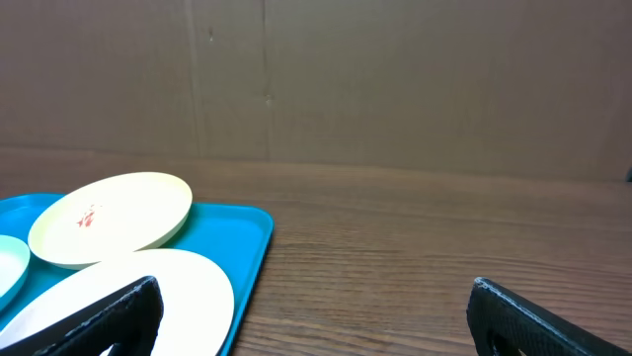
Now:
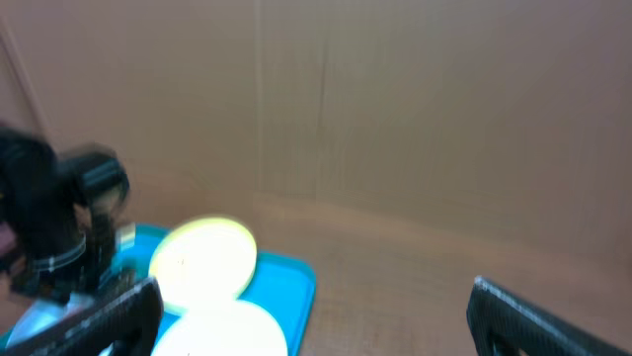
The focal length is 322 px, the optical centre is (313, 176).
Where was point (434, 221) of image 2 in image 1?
[408, 162]
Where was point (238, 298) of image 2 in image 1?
[163, 246]
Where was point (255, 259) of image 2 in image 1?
[189, 206]
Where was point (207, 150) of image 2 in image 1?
[134, 109]
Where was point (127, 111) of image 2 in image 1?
[28, 68]
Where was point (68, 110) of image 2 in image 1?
out of view
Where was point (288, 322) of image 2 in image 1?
[237, 268]
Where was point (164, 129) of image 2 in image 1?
[78, 87]
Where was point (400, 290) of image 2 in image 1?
[381, 225]
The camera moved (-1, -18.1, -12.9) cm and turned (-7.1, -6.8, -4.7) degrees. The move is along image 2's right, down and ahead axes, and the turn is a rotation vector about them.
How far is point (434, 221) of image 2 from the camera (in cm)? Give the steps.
Match in image 1: (408, 162)
Lens distortion: small
Corrected for the turn = (408, 162) rotated by (7.1, 6.8, 4.7) degrees = (455, 130)
Parallax in y = 130 − 221 = -91 px
Pixels from centre = 130 − 176 = -46 px
Depth = (focal length × move down − pixels from centre × move ahead) / parallax = (322 × (-18.1) − (-46) × (-12.9)) / (-91) = (-5828.2 − 593.4) / (-91) = -6421.6 / (-91) = 70.6 cm
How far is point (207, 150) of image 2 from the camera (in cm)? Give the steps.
Match in image 1: (134, 109)
Lens distortion: small
Corrected for the turn = (134, 109) rotated by (7.1, 6.8, 4.7) degrees = (183, 58)
Parallax in y = 58 − 150 = -92 px
Pixels from centre = 58 − 176 = -118 px
Depth = (focal length × move down − pixels from centre × move ahead) / parallax = (322 × (-18.1) − (-118) × (-12.9)) / (-92) = (-5828.2 − 1522.2) / (-92) = -7350.4 / (-92) = 79.9 cm
